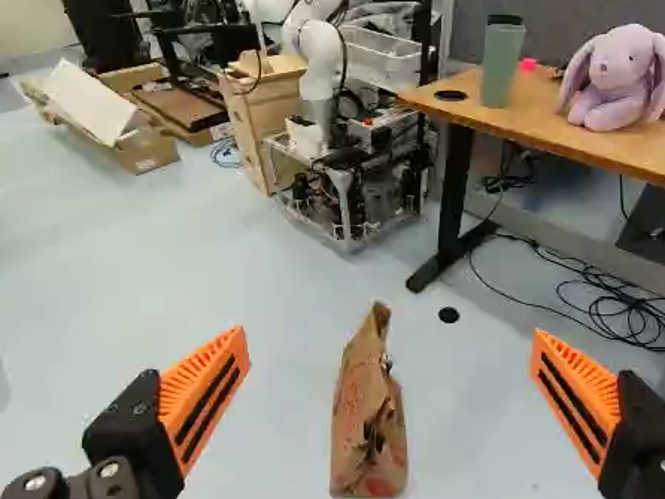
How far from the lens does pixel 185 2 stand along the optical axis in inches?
163.45

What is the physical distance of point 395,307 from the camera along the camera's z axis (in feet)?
4.179

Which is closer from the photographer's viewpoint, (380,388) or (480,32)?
(380,388)

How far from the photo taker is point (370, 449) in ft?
2.239

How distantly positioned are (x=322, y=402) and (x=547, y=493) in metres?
0.622

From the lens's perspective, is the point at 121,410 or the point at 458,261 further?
the point at 458,261

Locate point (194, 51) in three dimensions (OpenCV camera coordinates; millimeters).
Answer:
(-1530, -2257, 4418)

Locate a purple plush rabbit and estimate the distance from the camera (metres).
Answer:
(625, 79), 0.626 metres

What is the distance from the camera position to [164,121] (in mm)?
2551

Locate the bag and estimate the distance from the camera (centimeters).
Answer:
[369,416], 68.7 centimeters

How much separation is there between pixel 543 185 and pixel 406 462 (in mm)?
1141

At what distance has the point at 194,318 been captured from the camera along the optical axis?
135.6 cm

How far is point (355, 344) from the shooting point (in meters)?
0.918

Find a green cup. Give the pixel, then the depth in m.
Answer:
(500, 60), 0.787 m

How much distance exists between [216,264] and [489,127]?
1204 mm

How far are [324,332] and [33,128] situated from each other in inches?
121.54

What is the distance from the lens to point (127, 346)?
4.246ft

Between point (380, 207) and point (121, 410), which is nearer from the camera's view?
point (121, 410)

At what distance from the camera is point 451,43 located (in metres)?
1.430

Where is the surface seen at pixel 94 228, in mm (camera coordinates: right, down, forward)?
(-1098, -96, 1876)
